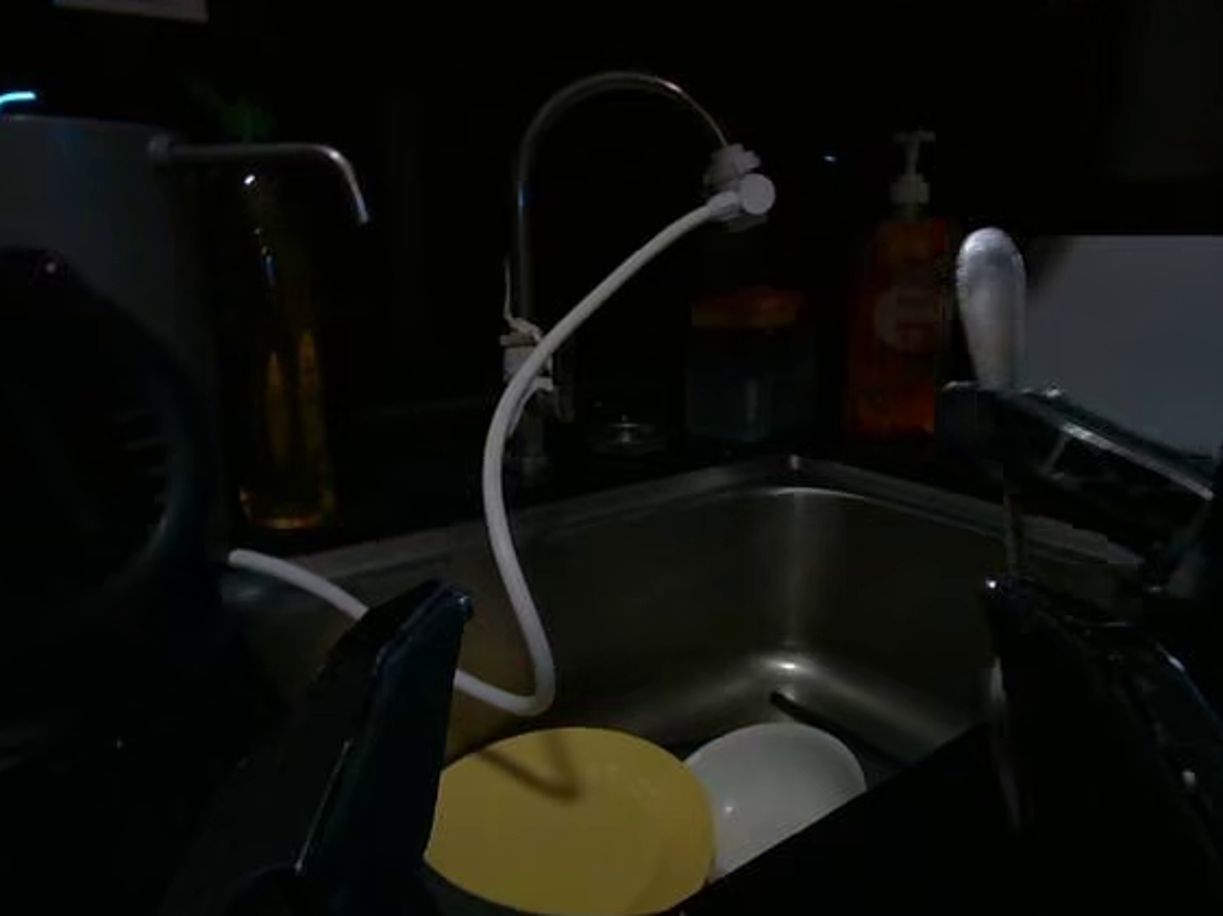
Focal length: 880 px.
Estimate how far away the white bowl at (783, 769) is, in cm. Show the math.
Physical size ≈ 9.9 cm
Edge pixels: (711, 812), (836, 738)
Apparent size = √((836 − 711)² + (812 − 738)²) = 145 px
Distance from the camera = focal length × physical size ÷ apparent size = 880 × 9.9 ÷ 145 = 60.1 cm
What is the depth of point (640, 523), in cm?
69.5
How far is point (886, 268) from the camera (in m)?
0.772
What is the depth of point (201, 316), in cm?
49.5
